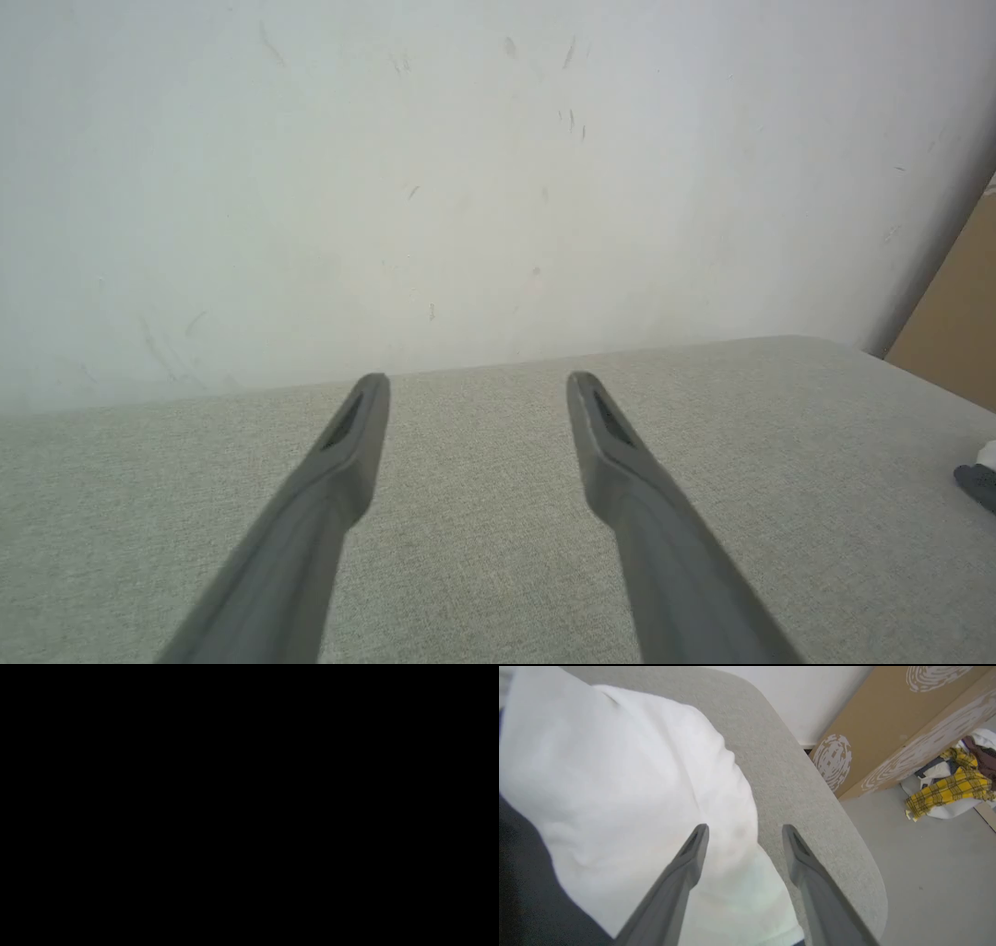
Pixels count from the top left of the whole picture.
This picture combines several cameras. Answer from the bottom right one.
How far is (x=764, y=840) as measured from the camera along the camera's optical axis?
7.57 inches

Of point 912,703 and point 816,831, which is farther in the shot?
point 912,703

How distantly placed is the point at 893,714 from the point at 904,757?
18.0 cm

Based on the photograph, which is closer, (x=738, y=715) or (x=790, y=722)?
(x=738, y=715)

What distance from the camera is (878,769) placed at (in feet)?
2.384

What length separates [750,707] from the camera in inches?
12.97

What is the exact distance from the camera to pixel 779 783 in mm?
243

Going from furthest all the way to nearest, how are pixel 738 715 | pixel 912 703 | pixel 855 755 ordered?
pixel 855 755, pixel 912 703, pixel 738 715

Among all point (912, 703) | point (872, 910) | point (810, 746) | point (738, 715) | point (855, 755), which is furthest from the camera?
point (810, 746)

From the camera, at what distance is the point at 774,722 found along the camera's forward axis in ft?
1.083

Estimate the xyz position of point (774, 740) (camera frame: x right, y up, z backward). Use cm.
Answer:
(4.3, 9.9, -29.3)

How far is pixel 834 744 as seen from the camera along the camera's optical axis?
855 millimetres

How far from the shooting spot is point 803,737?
0.918 m

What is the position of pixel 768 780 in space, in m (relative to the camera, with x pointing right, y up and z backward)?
(0.028, 0.031, -0.237)

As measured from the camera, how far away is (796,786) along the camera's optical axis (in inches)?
10.01

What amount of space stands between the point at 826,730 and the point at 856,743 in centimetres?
21.9

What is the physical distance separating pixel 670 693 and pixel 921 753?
0.975 m

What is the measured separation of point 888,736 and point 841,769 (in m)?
0.217

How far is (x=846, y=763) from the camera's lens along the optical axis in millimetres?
813

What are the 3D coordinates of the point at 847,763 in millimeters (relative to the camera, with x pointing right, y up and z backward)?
(432, 179, -813)

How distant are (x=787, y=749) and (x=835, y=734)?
68.2 centimetres

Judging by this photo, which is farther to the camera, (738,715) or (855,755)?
(855,755)

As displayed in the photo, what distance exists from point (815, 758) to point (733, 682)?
695 millimetres
